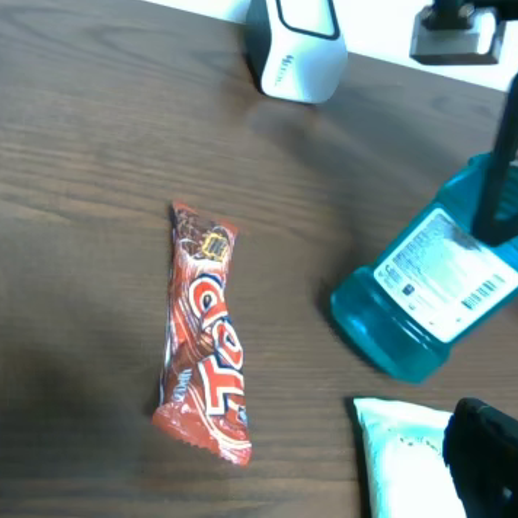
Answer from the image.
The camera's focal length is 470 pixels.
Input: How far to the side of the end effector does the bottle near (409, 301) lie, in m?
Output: 0.114 m right
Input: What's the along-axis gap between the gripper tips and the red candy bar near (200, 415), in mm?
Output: 102 mm
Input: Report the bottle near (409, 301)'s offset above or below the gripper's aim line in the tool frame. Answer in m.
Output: 0.073 m down
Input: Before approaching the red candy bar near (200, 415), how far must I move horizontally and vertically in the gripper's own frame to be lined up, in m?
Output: 0.007 m left, 0.099 m down
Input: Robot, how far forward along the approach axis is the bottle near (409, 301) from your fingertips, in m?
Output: 0.166 m
